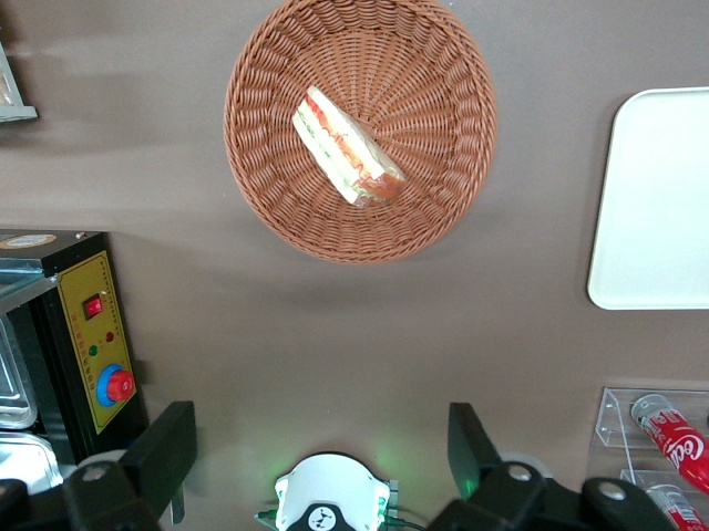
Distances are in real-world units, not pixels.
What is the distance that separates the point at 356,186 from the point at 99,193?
376mm

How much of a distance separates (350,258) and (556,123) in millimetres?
285

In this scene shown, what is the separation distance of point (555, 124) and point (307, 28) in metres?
0.298

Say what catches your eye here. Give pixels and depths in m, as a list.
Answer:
- tray (655,198): 0.512 m
- basket (443,198): 0.498 m
- sandwich (345,146): 0.426 m

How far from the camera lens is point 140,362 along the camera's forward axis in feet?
2.166

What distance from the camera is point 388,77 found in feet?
1.573

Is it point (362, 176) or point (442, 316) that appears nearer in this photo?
point (362, 176)

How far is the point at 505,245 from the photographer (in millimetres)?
549

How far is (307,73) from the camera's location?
48.5cm

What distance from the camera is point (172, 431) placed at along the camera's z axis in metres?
0.129

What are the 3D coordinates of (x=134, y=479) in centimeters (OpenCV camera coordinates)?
(-5.8, 5.4, 11.1)

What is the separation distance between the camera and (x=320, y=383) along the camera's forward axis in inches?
25.47

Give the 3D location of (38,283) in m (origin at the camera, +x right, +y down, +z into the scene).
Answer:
(-0.351, 0.014, 0.469)

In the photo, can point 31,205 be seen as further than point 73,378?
Yes

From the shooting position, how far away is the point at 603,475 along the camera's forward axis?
0.666 meters

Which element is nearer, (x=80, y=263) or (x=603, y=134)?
(x=603, y=134)

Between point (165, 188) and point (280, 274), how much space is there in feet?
0.613

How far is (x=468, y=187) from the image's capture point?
0.471m
